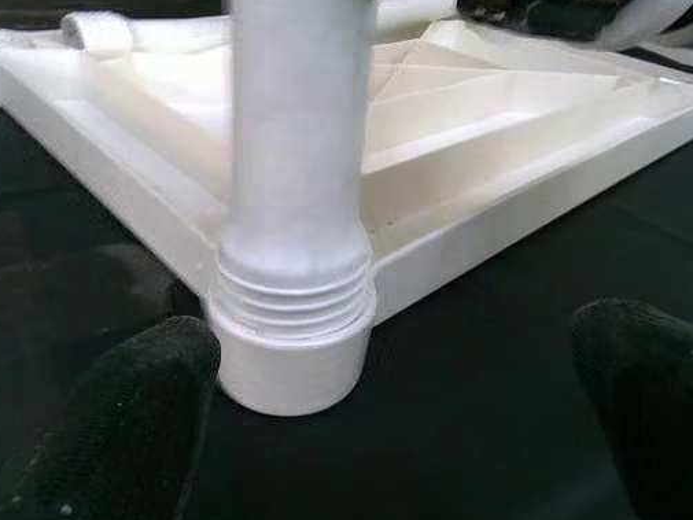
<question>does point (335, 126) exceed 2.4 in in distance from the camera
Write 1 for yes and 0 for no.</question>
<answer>1</answer>
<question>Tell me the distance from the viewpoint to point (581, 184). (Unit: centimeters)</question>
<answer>31.0 cm.</answer>
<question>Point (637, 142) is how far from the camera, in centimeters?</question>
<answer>35.0 cm.</answer>
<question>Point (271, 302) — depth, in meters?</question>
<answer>0.155 m.</answer>
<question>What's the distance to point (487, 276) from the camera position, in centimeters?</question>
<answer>25.6 cm.</answer>
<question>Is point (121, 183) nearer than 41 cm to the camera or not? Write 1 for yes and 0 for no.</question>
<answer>1</answer>
